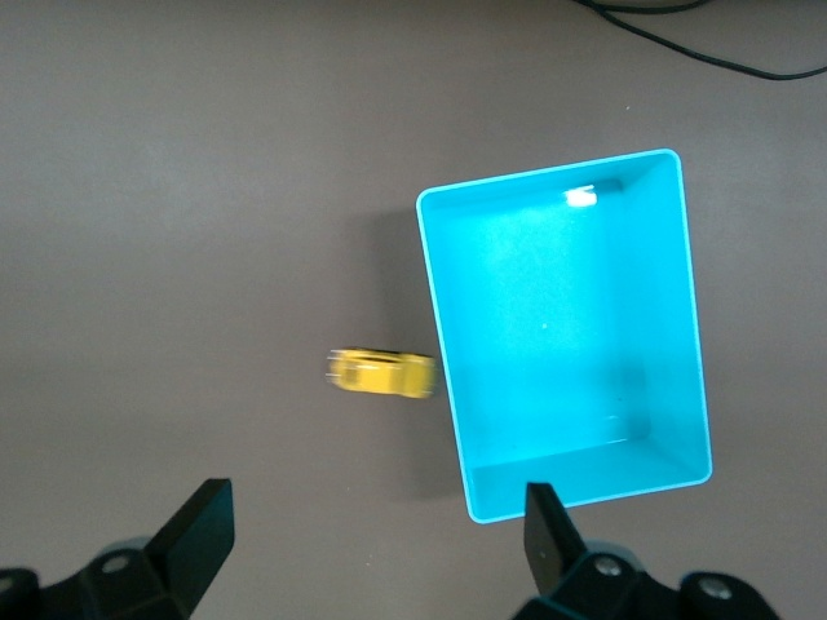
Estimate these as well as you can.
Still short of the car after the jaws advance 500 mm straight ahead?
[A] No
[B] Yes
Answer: A
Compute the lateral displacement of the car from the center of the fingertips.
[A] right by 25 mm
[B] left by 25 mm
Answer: B
